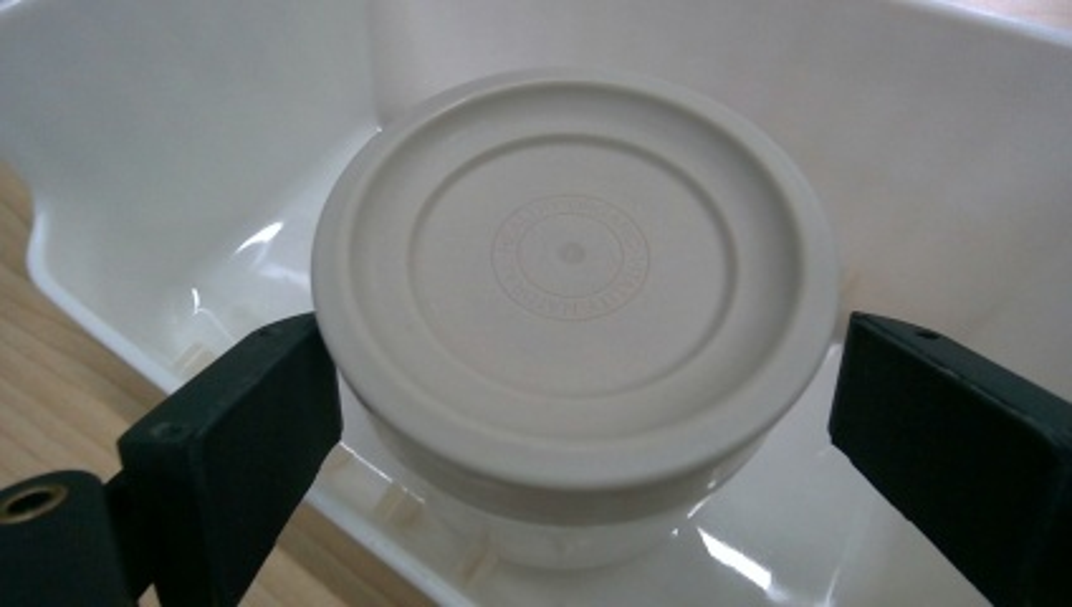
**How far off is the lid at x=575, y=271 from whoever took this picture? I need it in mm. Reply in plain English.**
The camera is separated from the lid at x=575, y=271 by 88 mm.

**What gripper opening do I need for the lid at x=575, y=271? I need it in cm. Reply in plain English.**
Side to side, the width of the lid at x=575, y=271 is about 7.6 cm.

